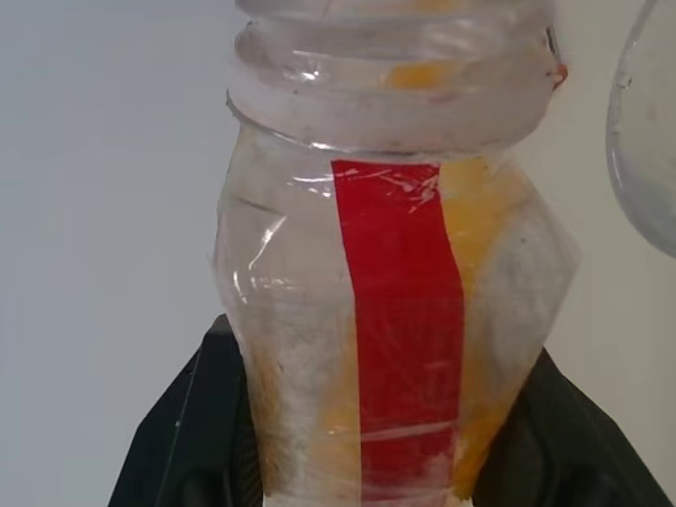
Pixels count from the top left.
is pixel [280, 321] closer than 3 cm to the camera
(Y/N)
Answer:
N
Guess how far pixel [386, 400] is from the lens.
Answer:
6.1 cm
What's the camera depth reading for pixel [352, 485]?
Answer:
6.8 cm
What depth would a depth sensor at the camera report for pixel [436, 475]?
Answer:
6.7 cm
how far away is pixel [313, 447] from the camera in this shot
Answer:
6.6 cm
how far away is pixel [386, 400] from pixel [280, 321]
Answer:
1.6 cm
